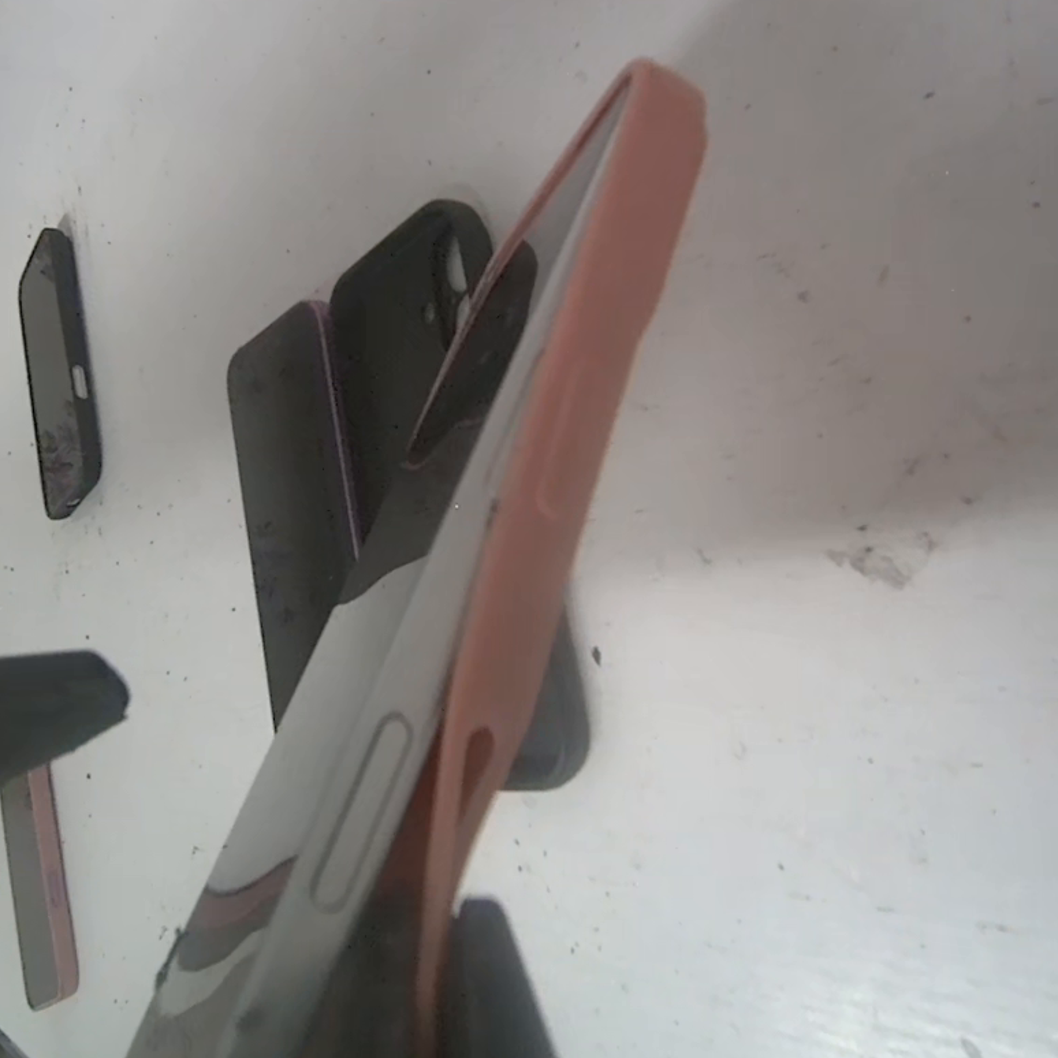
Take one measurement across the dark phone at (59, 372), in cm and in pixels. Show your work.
Physical size ≈ 15.7 cm
Endpoints: (42, 230), (75, 507)
Size in pixels = √((75 − 42)² + (507 − 230)²) = 279 px
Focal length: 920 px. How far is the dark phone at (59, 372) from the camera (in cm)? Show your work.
Distance from the camera = focal length × physical size / size in pixels = 920 × 15.7 / 279 = 51.8 cm
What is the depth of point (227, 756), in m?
0.377
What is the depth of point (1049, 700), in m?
0.151
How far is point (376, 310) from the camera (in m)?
0.289
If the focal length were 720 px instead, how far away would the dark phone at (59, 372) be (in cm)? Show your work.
Distance from the camera = focal length × physical size / size in pixels = 720 × 15.7 / 279 = 40.5 cm
